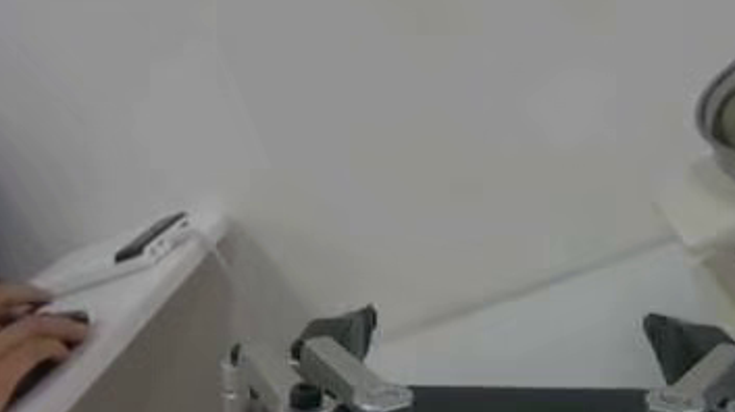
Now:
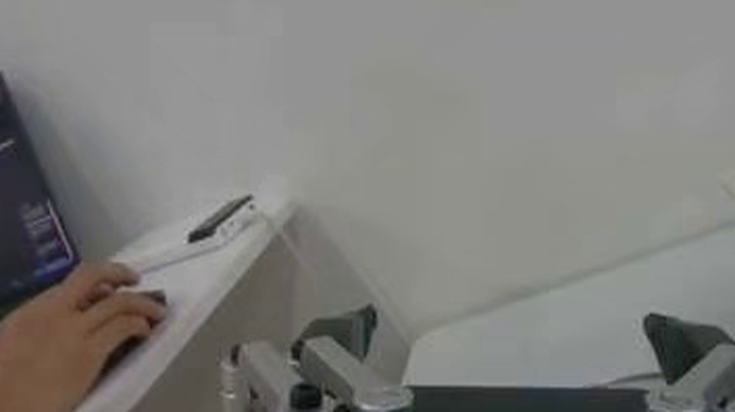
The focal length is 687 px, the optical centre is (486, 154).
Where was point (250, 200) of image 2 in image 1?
[183, 217]
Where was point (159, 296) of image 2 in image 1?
[81, 317]
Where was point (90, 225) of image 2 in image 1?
[9, 246]
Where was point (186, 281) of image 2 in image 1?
[110, 302]
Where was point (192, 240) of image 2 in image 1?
[119, 259]
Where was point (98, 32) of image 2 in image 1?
[20, 42]
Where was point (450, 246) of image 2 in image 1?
[390, 263]
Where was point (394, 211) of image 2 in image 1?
[332, 227]
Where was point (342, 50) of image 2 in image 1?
[278, 64]
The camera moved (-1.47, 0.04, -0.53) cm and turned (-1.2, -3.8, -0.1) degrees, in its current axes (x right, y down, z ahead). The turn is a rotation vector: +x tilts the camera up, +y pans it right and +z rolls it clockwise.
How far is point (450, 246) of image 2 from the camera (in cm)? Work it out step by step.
Same point in image 1: (390, 263)
Lens distortion: small
Corrected for the turn = (390, 263) rotated by (1.2, 3.8, 0.1) degrees = (436, 247)
Disparity in x = 436 - 450 = -14 px
Pixels from centre = 436 - 486 = -50 px
Depth = (focal length × move right - pixels from centre × move ahead) / disparity = (687 × (-1.47) - (-50) × (-0.53)) / (-14) = (-1009.89 - 26.5) / (-14) = -1036.39 / (-14) = 74.0 cm
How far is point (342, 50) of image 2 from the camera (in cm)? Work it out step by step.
Same point in image 1: (278, 64)
Lens distortion: small
Corrected for the turn = (278, 64) rotated by (1.2, 3.8, 0.1) degrees = (326, 51)
Disparity in x = 326 - 342 = -16 px
Pixels from centre = 326 - 486 = -160 px
Depth = (focal length × move right - pixels from centre × move ahead) / disparity = (687 × (-1.47) - (-160) × (-0.53)) / (-16) = (-1009.89 - 84.8) / (-16) = -1094.69 / (-16) = 68.4 cm
